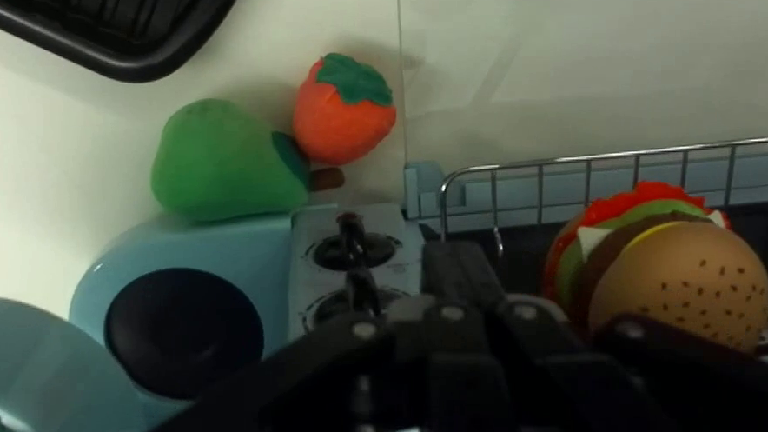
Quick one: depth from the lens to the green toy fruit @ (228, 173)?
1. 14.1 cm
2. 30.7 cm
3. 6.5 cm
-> 2. 30.7 cm
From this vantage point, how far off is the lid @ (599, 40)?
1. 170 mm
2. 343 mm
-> 2. 343 mm
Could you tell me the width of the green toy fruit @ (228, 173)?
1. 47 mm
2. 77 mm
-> 2. 77 mm
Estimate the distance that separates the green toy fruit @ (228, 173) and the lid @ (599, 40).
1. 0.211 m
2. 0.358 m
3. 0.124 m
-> 1. 0.211 m
